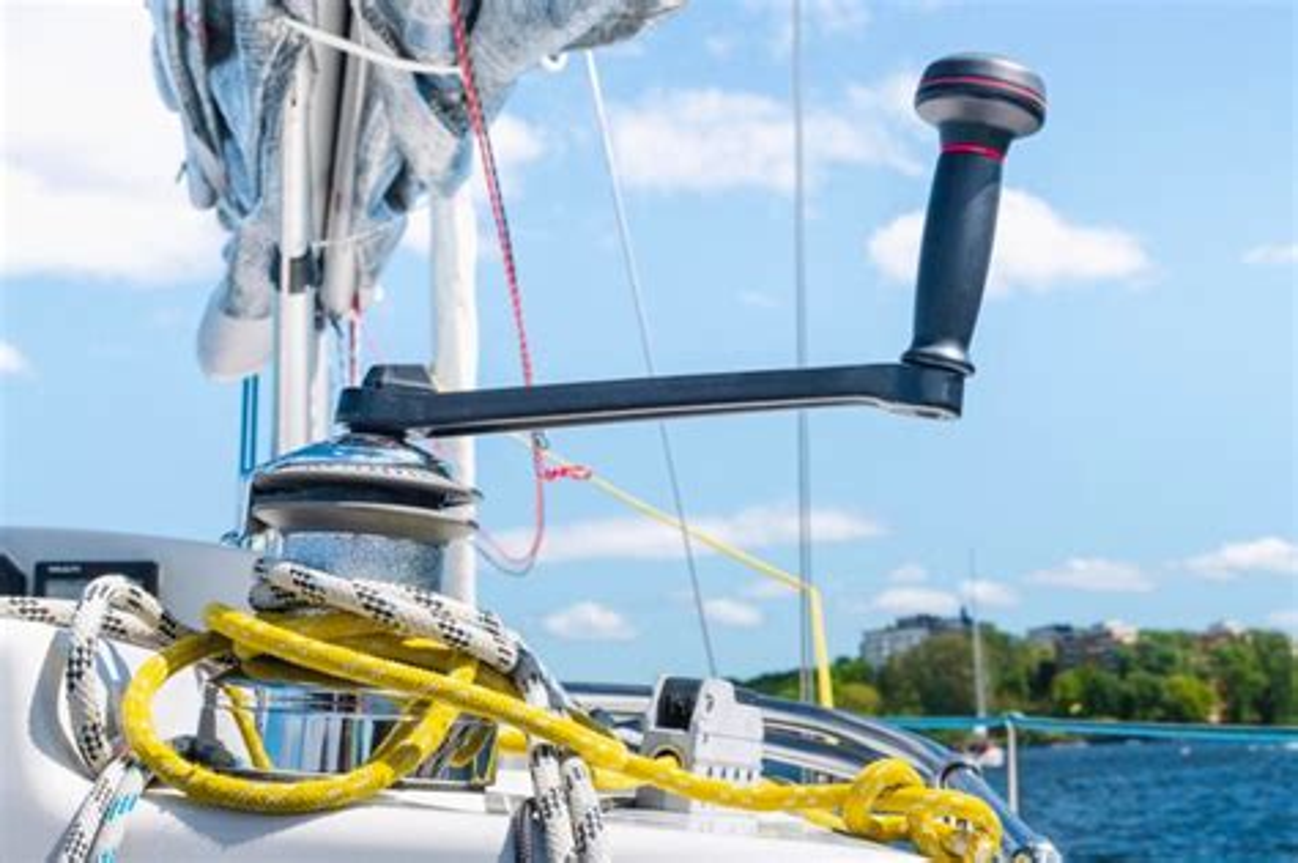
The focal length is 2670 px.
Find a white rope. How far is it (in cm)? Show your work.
Pixel: (368, 50)
Edges: (286, 23), (455, 75)
Size in pixels = √((455 − 286)² + (75 − 23)²) = 177 px
Physical size ≈ 14.2 cm
Distance from the camera = focal length × physical size ÷ size in pixels = 2670 × 14.2 ÷ 177 = 214.2 cm
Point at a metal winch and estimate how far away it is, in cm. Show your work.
Pixel: (351, 541)
Edges: (340, 771), (362, 434)
Size in pixels = √((362 − 340)² + (771 − 434)²) = 338 px
Physical size ≈ 16.4 cm
Distance from the camera = focal length × physical size ÷ size in pixels = 2670 × 16.4 ÷ 338 = 129.6 cm
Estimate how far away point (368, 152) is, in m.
2.301
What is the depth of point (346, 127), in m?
2.300
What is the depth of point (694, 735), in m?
1.341
